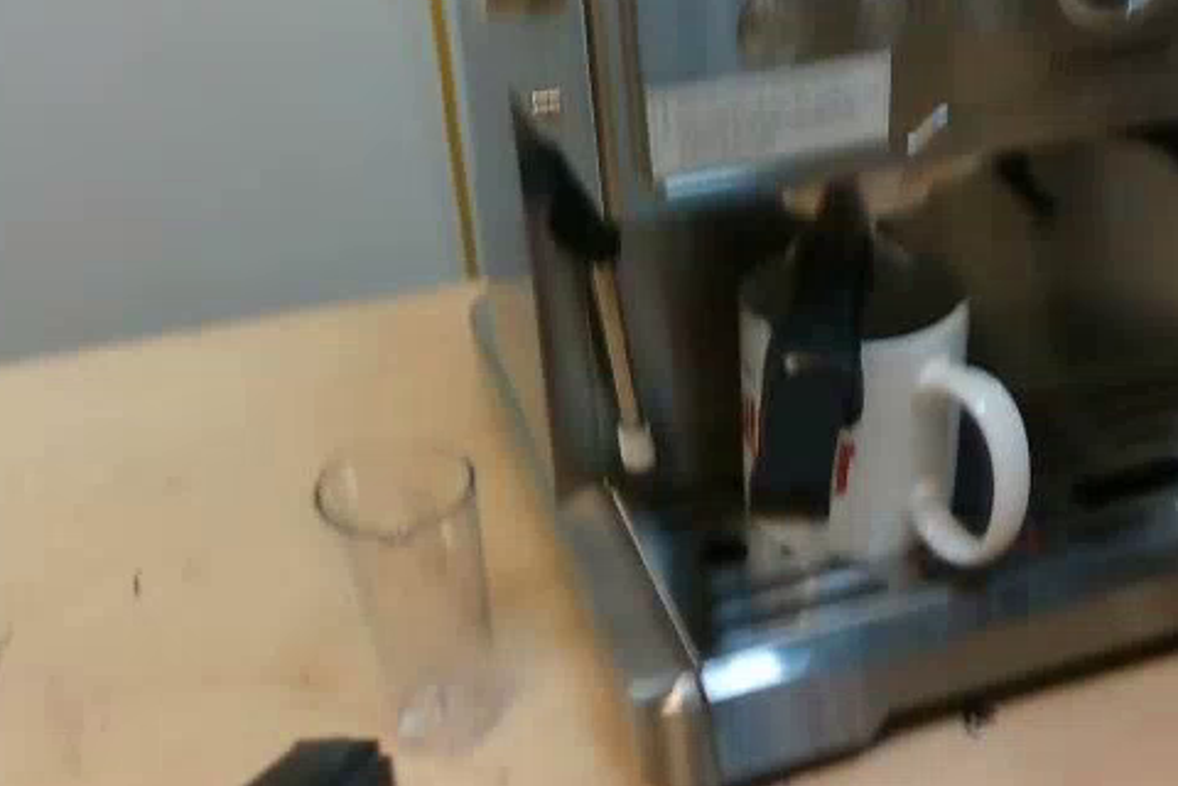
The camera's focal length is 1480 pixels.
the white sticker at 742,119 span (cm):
6.8
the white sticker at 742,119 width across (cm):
2.3
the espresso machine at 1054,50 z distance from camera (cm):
42.0
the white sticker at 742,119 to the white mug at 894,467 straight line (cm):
16.1
